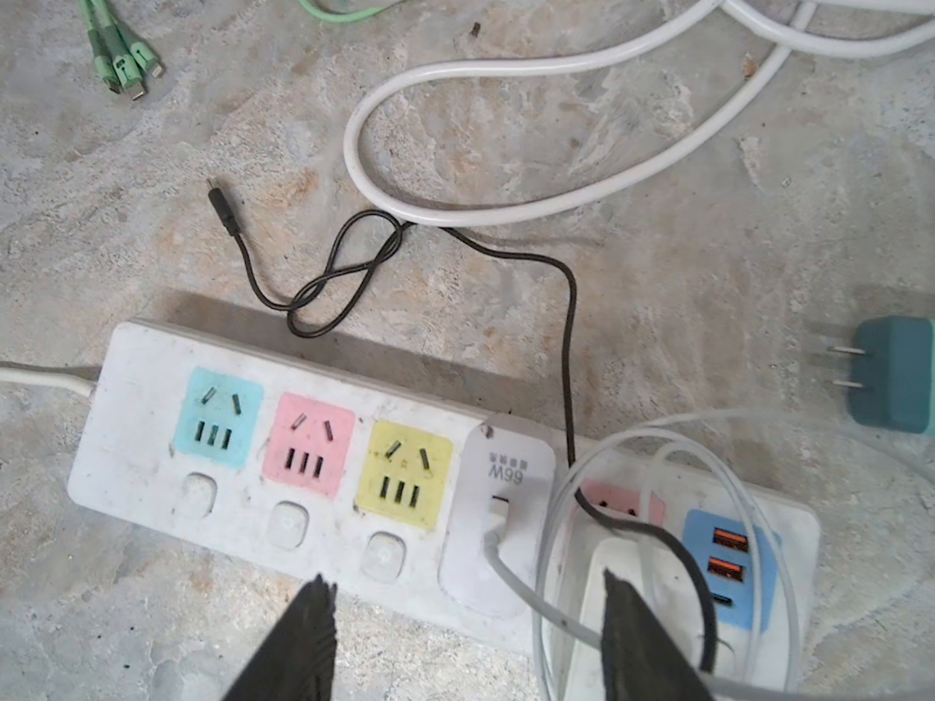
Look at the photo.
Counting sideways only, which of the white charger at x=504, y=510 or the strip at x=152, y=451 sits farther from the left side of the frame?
the white charger

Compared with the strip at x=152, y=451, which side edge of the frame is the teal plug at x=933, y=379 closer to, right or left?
right

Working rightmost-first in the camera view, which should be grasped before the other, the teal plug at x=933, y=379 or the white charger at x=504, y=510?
the teal plug

